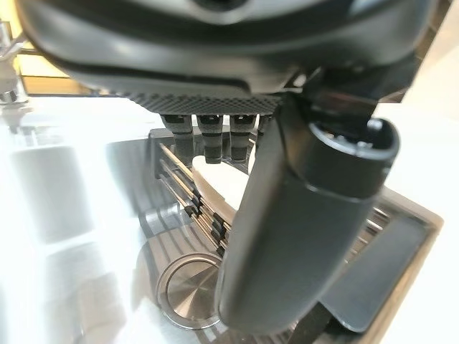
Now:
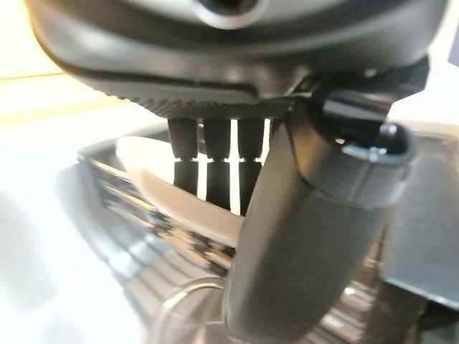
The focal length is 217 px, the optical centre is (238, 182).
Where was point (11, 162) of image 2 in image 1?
[106, 128]
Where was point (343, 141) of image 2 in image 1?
on the gripper
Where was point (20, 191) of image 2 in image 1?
[104, 149]
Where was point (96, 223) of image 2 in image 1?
[143, 187]
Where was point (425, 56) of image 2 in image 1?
on the gripper
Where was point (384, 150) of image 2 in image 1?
on the gripper
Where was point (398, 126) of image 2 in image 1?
on the gripper
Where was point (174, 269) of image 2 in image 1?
[187, 241]
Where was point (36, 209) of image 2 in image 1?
[110, 165]
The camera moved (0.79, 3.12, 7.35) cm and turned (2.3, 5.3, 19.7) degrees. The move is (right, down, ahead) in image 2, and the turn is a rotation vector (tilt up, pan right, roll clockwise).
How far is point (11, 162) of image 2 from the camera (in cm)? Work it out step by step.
Match in image 1: (106, 128)
Lens distortion: small
Without the rotation = (106, 128) rotated by (-2.3, -5.3, -19.7) degrees = (68, 188)
Shift in x = 68 − 11 = 57 px
Pixels from centre = 68 − 238 = -170 px
Depth = (focal length × move right − pixels from centre × move ahead) ÷ shift = (217 × 0.79 − (-170) × 7.35) ÷ 57 = (171.43 − (-1249.5)) ÷ 57 = 1420.93 ÷ 57 = 24.9 cm
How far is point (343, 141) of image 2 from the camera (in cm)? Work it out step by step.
Match in image 1: it moves with the camera, so can't triangulate
Depth by eye ≈ 4.7 cm
